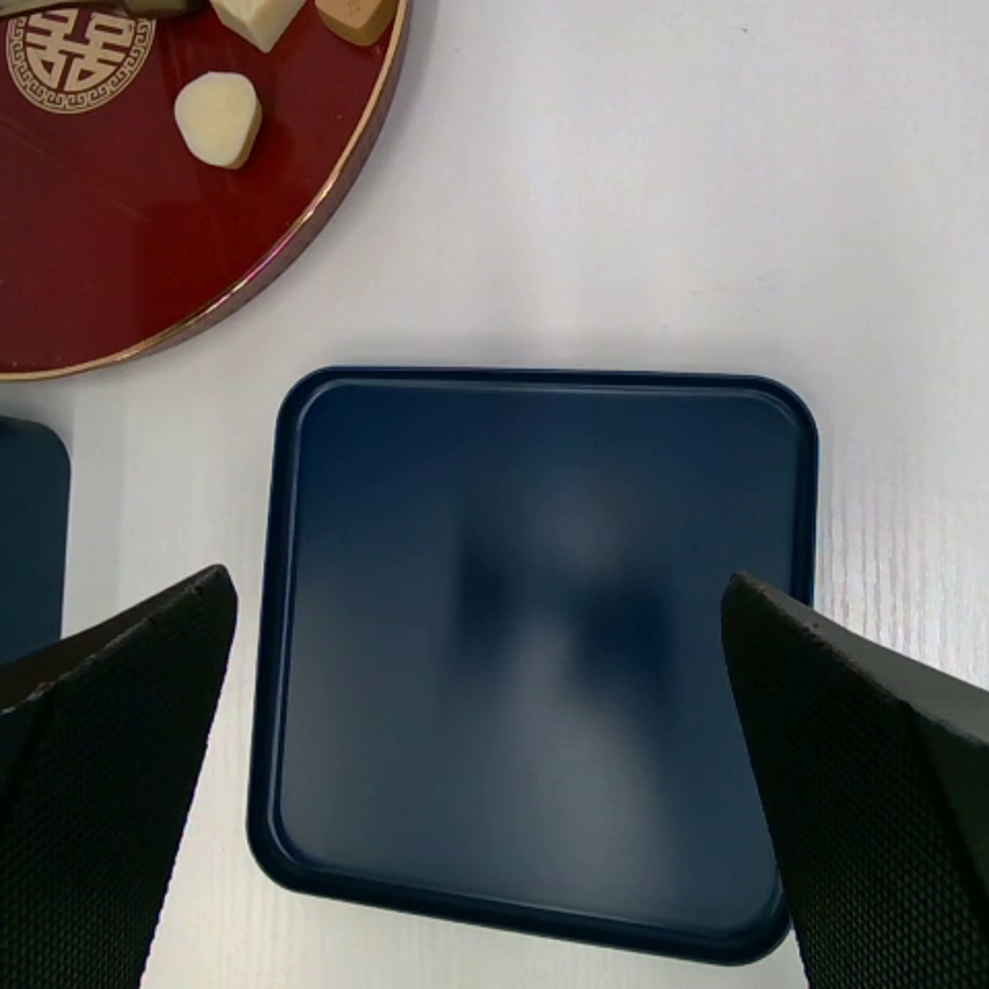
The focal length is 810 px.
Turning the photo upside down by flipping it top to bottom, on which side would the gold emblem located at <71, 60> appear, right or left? left
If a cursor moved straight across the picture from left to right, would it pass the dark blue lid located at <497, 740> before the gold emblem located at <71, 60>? no
